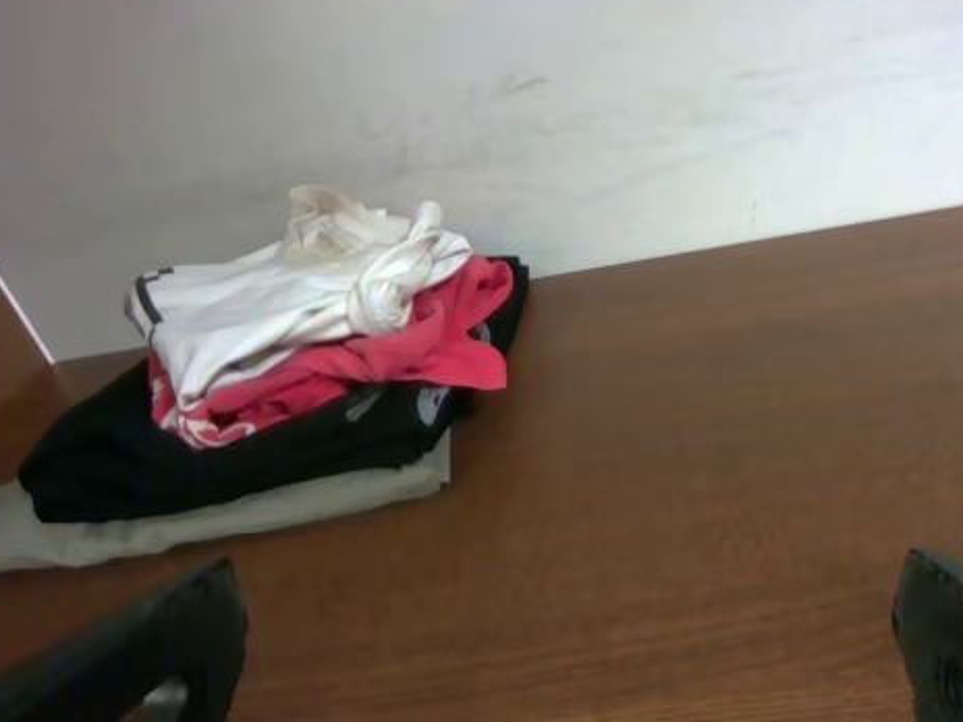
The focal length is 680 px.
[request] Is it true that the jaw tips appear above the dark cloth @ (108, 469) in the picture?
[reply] no
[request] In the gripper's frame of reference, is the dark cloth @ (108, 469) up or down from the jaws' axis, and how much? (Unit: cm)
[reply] down 15.5 centimetres
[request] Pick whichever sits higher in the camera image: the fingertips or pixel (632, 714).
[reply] the fingertips
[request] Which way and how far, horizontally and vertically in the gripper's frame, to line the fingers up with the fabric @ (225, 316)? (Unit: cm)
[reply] left 20.7 centimetres, down 8.3 centimetres
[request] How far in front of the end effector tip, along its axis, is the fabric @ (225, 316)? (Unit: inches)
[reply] 11.5 inches
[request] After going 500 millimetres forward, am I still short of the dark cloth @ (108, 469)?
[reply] no
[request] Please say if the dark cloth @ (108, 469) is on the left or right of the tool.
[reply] left
